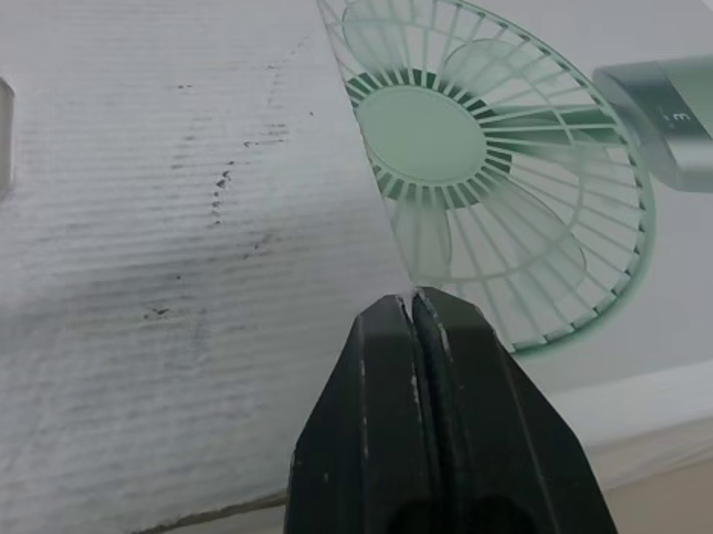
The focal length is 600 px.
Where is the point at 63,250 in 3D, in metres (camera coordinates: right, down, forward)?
(-0.048, -0.003, 0.097)

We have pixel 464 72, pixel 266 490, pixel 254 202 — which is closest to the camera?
pixel 266 490

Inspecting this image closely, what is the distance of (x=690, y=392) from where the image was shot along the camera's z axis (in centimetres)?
11.2

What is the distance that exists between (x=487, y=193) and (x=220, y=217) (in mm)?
57

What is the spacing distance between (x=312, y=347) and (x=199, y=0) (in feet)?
0.296

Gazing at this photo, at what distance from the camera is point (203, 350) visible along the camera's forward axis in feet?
0.305

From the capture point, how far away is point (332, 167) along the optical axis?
120 mm

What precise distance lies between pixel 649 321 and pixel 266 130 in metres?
0.086

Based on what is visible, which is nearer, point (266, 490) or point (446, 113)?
point (266, 490)

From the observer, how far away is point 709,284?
12.8cm

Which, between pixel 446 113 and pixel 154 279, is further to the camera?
pixel 446 113

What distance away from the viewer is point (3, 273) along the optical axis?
0.305 feet

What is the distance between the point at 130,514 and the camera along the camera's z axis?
0.079 meters

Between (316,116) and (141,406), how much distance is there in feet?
0.229

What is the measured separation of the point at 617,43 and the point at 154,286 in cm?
15.1

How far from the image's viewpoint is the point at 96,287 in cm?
9.5

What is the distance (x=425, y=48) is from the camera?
0.495ft

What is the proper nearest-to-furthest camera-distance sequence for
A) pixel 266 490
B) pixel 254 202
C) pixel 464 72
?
pixel 266 490 < pixel 254 202 < pixel 464 72

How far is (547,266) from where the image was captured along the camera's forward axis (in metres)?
0.121

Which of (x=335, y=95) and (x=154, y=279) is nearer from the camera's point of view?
(x=154, y=279)

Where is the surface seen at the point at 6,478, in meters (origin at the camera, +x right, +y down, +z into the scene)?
(-0.047, 0.028, 0.080)

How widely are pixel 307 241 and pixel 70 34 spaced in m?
0.069

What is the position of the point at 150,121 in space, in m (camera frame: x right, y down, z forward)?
(-0.040, -0.028, 0.115)
